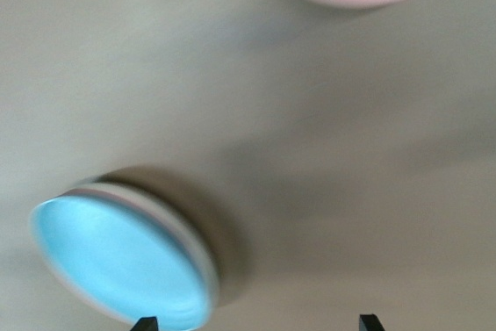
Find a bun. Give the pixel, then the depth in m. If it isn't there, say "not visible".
not visible
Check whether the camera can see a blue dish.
yes
